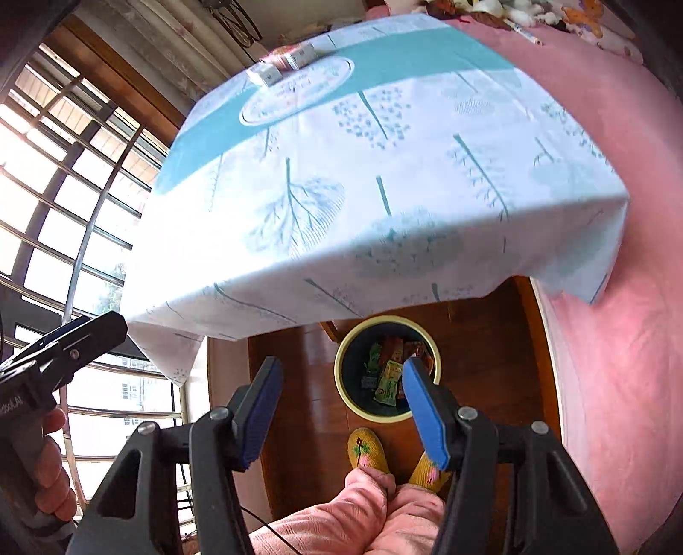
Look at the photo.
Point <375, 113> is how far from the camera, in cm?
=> 22.2 cm
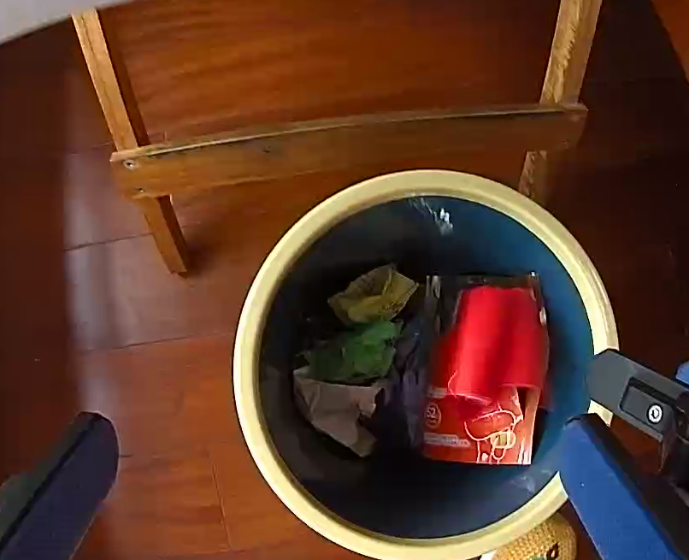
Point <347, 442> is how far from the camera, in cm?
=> 44.5 cm
